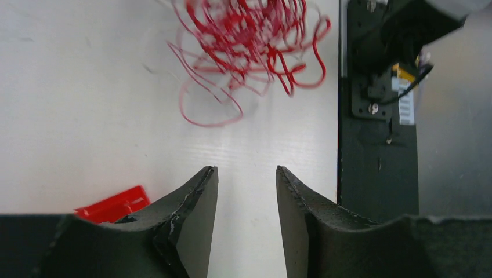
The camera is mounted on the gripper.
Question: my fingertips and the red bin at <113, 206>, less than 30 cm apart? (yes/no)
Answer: Yes

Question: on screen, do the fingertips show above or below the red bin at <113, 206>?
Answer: Above

